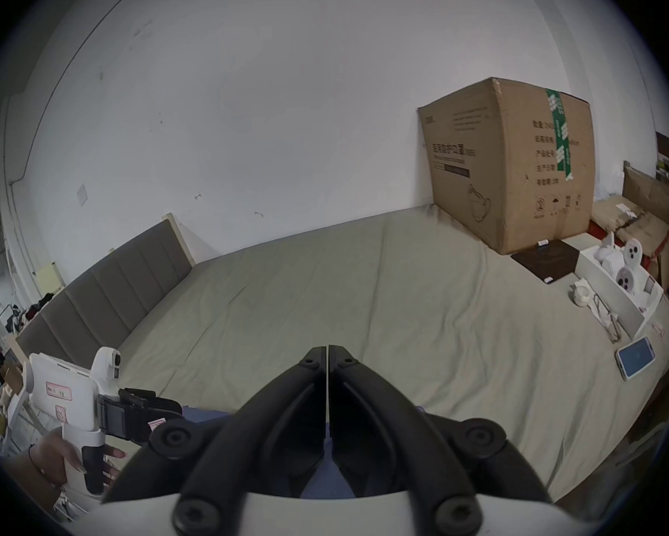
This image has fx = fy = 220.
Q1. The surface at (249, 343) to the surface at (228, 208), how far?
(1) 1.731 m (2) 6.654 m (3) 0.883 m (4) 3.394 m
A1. (3)

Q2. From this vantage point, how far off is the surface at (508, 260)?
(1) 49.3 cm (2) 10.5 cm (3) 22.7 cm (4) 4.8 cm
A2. (1)

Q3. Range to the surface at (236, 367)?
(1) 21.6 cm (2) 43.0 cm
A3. (2)

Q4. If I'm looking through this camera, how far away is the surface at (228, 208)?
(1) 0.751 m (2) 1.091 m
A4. (2)

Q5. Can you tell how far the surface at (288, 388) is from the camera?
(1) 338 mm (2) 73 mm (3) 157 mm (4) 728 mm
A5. (2)

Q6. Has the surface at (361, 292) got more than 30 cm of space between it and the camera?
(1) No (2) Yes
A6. (2)

